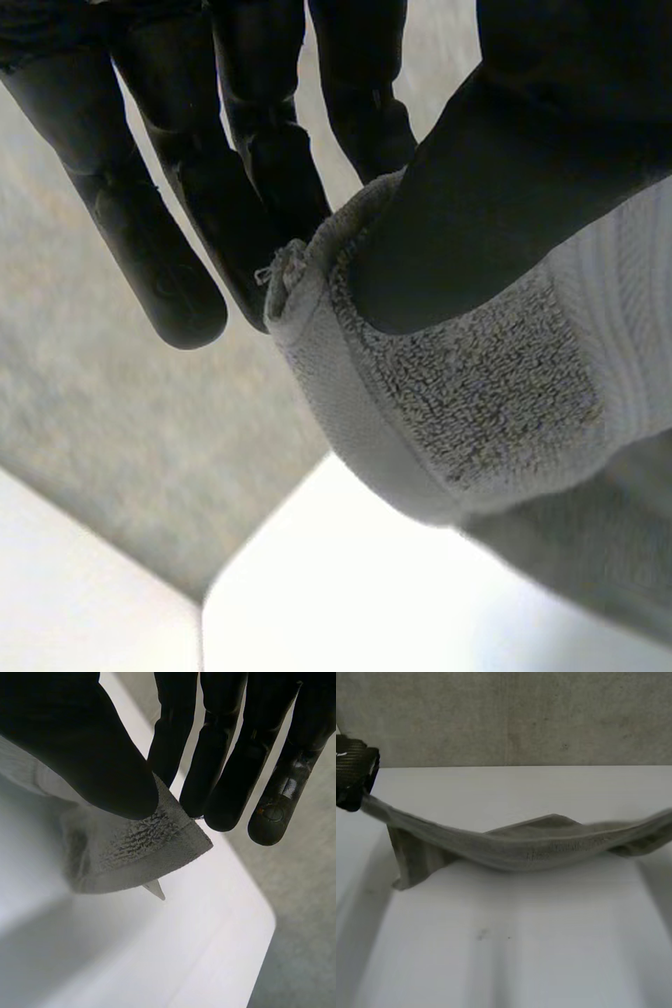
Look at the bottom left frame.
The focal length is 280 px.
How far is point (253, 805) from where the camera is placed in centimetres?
68.7

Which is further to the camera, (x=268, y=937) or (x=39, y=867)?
(x=268, y=937)

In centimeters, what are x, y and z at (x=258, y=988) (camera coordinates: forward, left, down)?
(83.6, -28.0, 45.7)

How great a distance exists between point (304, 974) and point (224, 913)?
0.383 m

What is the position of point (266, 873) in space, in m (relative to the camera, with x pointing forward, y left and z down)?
(0.716, -0.262, 0.088)

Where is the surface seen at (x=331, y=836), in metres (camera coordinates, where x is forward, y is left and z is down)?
(0.610, -0.374, -0.009)

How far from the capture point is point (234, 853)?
2.430ft

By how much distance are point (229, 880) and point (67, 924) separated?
40.5 cm

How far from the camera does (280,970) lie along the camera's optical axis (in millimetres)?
779

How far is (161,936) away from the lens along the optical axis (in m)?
0.425

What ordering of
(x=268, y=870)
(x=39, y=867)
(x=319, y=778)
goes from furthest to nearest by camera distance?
(x=268, y=870) → (x=319, y=778) → (x=39, y=867)

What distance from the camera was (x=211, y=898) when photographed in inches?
22.10

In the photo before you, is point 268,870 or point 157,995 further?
point 268,870

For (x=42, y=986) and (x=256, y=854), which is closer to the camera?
(x=42, y=986)

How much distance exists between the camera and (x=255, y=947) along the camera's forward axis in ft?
1.925

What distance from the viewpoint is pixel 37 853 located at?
376mm

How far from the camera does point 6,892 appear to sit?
12.85 inches

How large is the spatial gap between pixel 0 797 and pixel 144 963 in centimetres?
30.4

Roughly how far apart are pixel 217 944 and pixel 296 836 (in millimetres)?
331

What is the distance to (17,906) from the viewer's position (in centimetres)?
32.4

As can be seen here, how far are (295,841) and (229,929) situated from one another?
27.6cm

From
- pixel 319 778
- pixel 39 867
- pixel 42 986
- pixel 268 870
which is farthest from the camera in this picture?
pixel 268 870

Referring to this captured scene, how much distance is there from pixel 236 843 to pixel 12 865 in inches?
21.36
